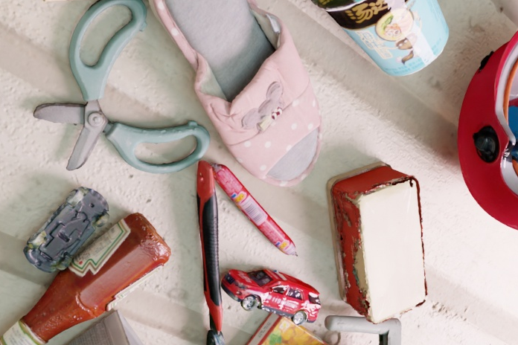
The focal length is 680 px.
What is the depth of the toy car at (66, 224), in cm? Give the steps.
Opposite edges: (100, 193), (35, 266)
Real span ≈ 9.2 cm
Span in the image = √((100 − 35)² + (266 − 193)²) = 98 px
Depth = focal length × real span ÷ span in the image = 680 × 9.2 ÷ 98 = 63.8 cm
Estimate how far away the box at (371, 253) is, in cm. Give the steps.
Opposite edges: (371, 164), (390, 318)
Real span ≈ 17.7 cm
Span in the image = √((390 − 371)² + (318 − 164)²) = 155 px
Depth = focal length × real span ÷ span in the image = 680 × 17.7 ÷ 155 = 77.7 cm
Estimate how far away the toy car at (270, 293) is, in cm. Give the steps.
Opposite edges: (221, 279), (320, 307)
Real span ≈ 11.4 cm
Span in the image = √((320 − 221)² + (307 − 279)²) = 103 px
Depth = focal length × real span ÷ span in the image = 680 × 11.4 ÷ 103 = 75.3 cm
